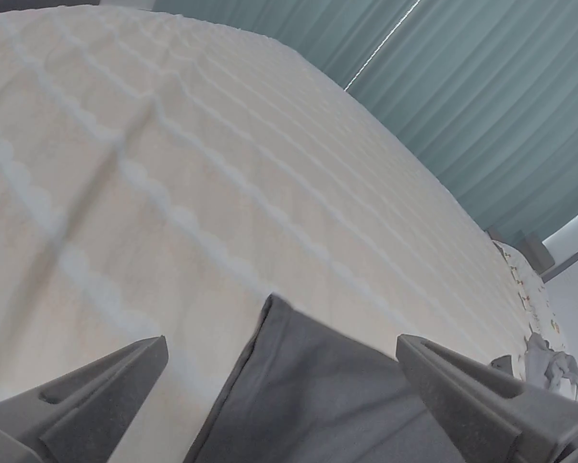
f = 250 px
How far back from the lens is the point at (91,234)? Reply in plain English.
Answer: The distance between the lens and the point at (91,234) is 12.5 centimeters.
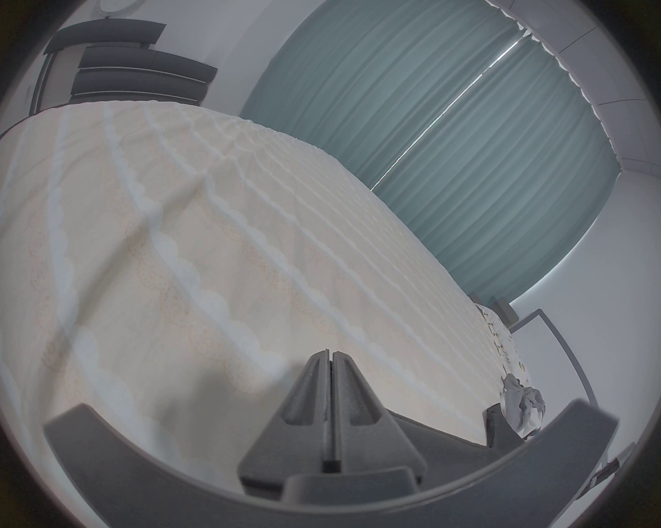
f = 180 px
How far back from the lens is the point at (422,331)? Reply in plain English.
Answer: The distance between the lens and the point at (422,331) is 26.6 centimeters.
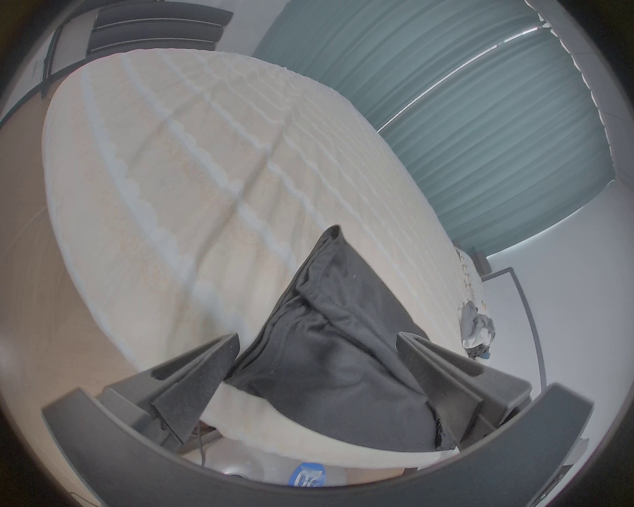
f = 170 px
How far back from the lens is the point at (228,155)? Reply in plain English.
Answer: The distance between the lens and the point at (228,155) is 15.5 centimeters.
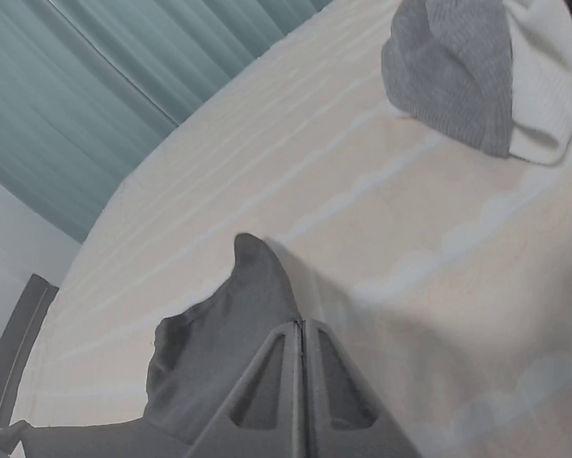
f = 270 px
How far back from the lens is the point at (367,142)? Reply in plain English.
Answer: The distance between the lens and the point at (367,142) is 21.2 centimeters.
